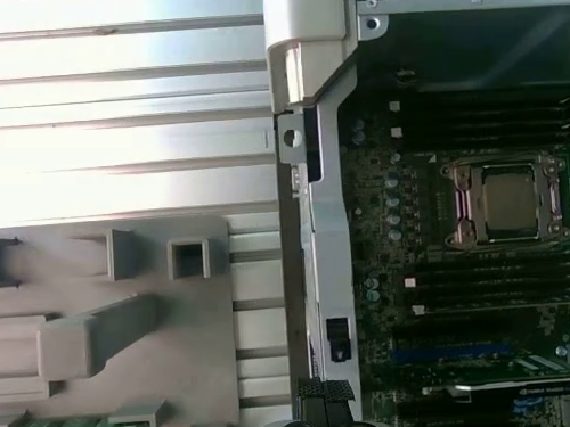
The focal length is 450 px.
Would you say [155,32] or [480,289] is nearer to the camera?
[480,289]

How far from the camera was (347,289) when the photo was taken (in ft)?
0.664

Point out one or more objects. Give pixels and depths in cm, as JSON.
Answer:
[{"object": "grey plastic fixture", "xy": [103, 334], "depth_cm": 24.3}, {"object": "CPU socket", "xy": [505, 200], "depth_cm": 35.0}]

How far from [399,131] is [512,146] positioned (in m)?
0.097

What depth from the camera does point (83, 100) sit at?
1.251ft

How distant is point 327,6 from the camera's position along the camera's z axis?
21.1 centimetres

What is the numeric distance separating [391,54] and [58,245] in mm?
291

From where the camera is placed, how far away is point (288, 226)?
356 mm

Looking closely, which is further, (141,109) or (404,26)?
(141,109)

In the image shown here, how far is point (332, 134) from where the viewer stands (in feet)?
0.733

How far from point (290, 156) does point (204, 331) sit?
19.8cm

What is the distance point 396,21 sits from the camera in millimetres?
223

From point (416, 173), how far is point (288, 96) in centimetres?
16.2

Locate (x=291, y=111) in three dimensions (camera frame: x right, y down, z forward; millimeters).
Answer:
(3, -51, 228)

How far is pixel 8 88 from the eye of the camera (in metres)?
0.383

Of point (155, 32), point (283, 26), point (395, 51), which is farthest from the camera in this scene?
point (155, 32)

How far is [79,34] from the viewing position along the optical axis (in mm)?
385

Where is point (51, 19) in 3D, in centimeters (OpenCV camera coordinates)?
(-19.6, -16.3, 38.5)
